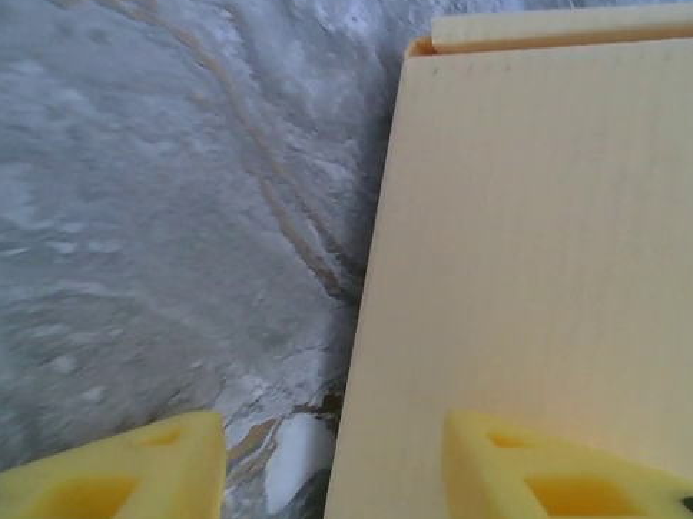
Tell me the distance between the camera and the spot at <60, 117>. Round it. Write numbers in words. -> Eight centimetres.
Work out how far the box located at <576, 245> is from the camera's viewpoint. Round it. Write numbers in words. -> Nine centimetres.
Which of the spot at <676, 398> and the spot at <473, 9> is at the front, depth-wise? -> The spot at <676, 398>.
